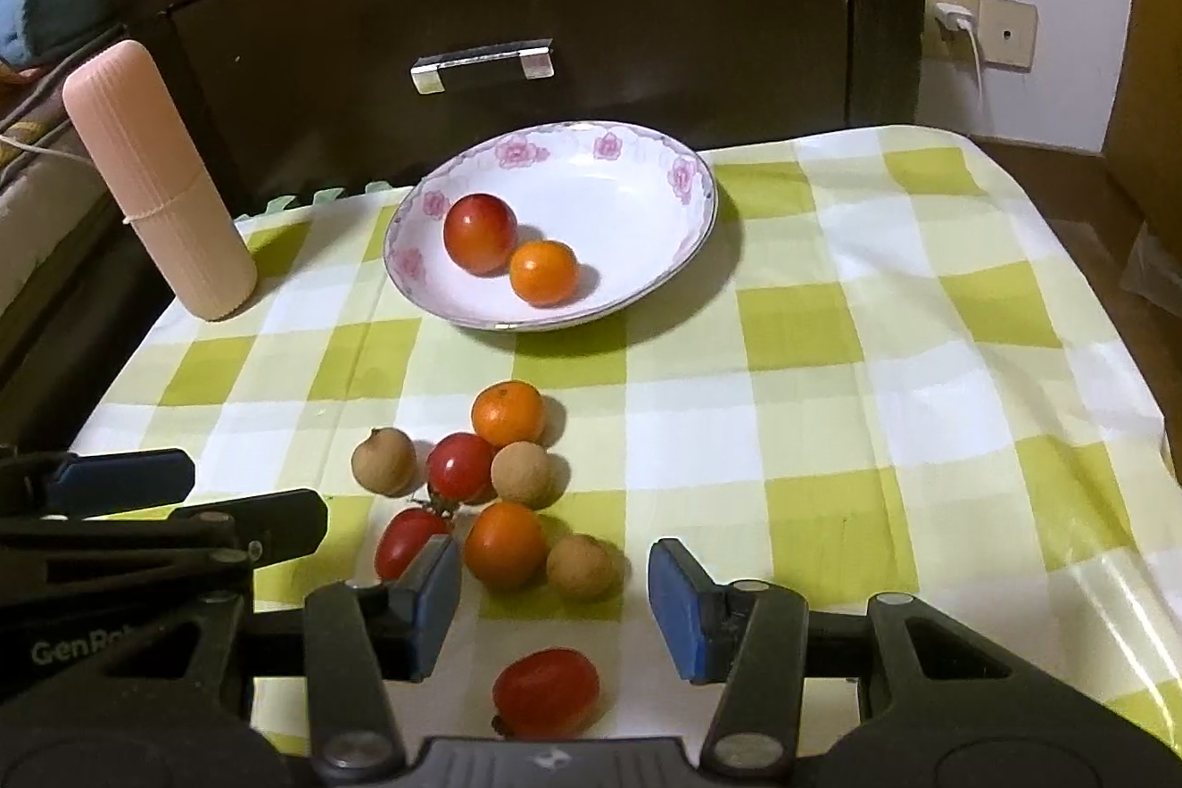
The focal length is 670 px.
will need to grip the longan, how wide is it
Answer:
28 mm
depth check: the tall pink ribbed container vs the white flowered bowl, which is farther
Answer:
the white flowered bowl
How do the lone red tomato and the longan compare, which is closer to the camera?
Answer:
the lone red tomato
